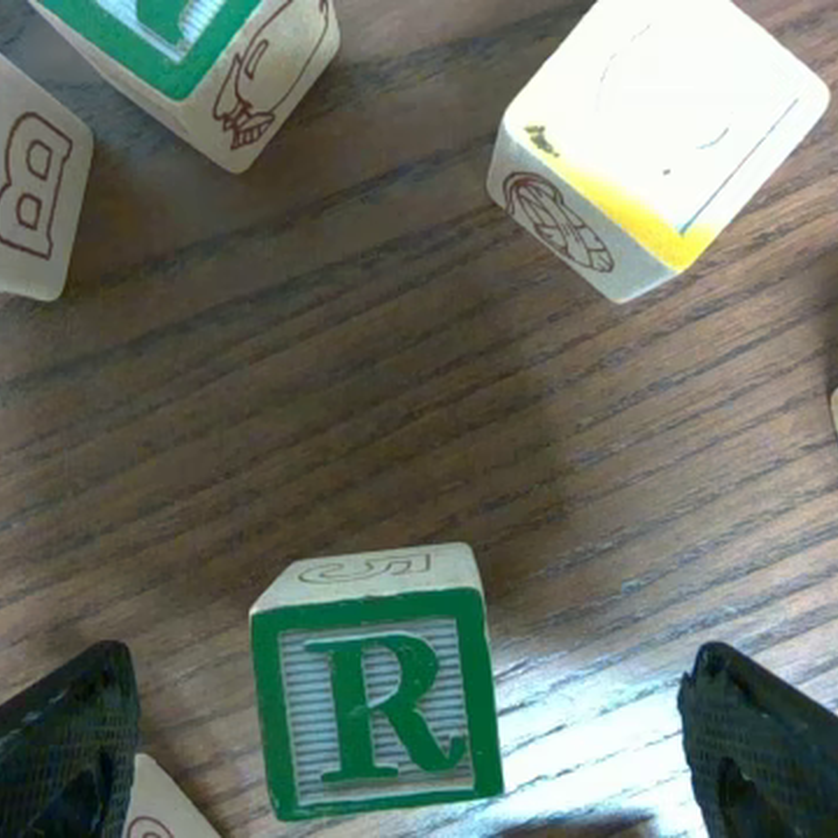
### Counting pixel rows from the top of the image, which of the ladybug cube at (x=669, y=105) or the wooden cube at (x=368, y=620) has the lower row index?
The ladybug cube.

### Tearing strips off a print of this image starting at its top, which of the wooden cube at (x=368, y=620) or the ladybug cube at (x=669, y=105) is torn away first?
The ladybug cube.

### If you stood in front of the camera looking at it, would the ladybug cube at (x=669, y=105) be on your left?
Yes.

